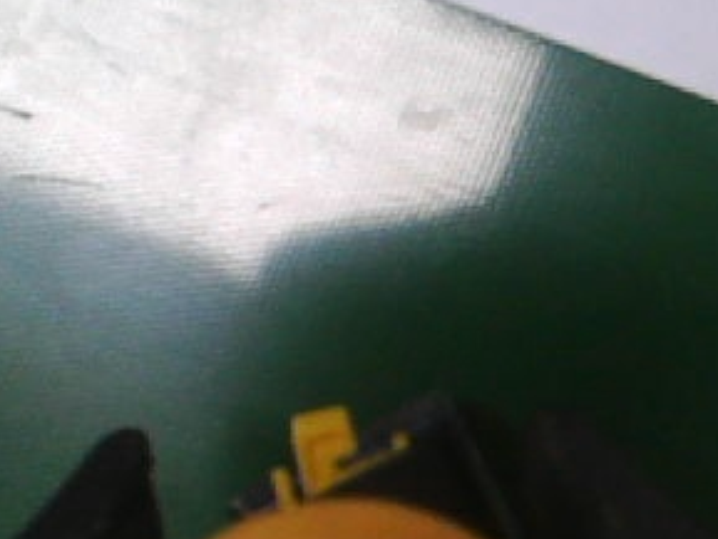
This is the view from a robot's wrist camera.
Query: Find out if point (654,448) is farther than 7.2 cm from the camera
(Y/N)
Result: Y
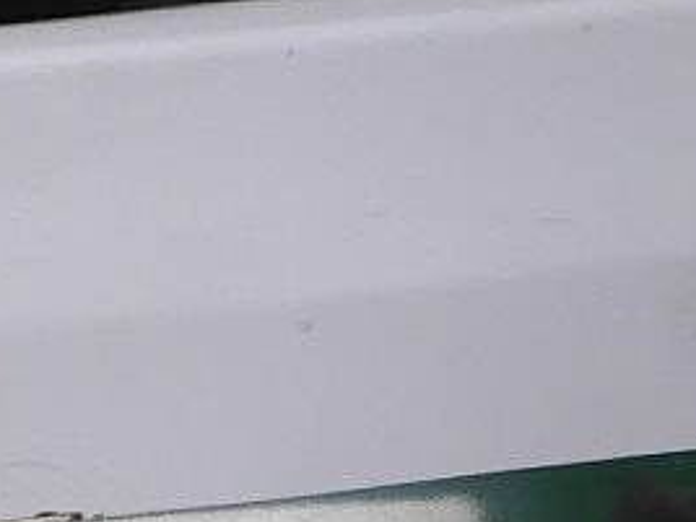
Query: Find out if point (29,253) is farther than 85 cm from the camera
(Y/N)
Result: N
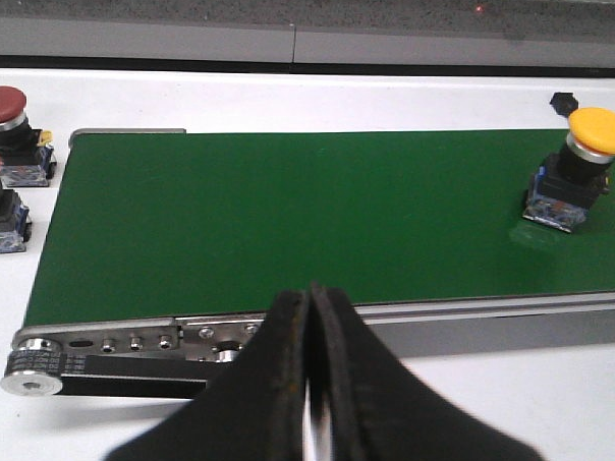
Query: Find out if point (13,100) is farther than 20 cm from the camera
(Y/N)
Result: Y
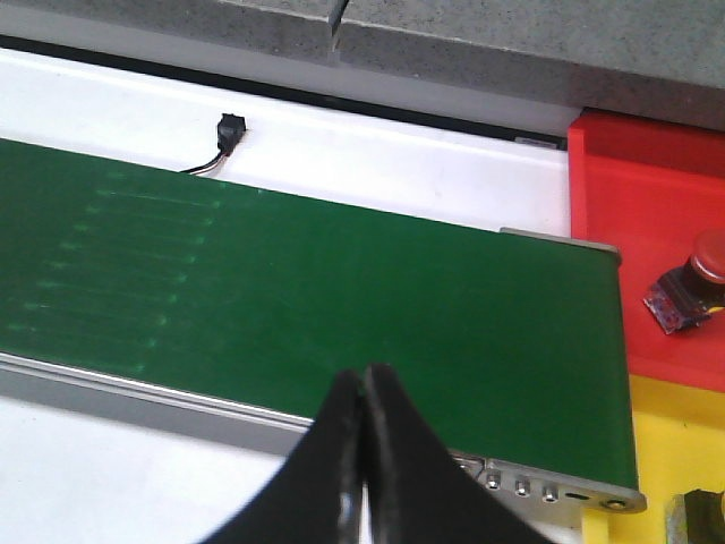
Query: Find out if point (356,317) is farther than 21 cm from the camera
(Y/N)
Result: Y
